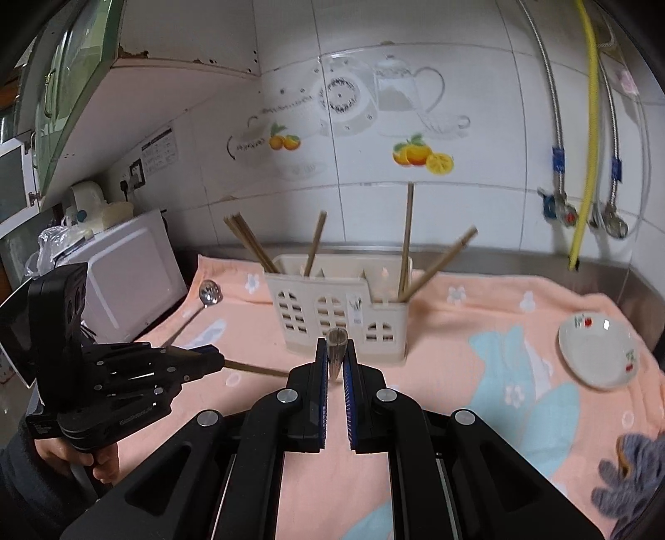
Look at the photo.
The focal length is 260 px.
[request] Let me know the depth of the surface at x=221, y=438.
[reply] 5.9 centimetres
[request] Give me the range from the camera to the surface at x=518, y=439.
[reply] 19.8 centimetres
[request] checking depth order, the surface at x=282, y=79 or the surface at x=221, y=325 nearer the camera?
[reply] the surface at x=282, y=79
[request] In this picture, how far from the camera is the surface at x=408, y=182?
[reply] 38.6 centimetres
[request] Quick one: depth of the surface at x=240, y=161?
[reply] 46.1 centimetres
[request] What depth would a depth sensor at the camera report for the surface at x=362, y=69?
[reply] 30.7 centimetres
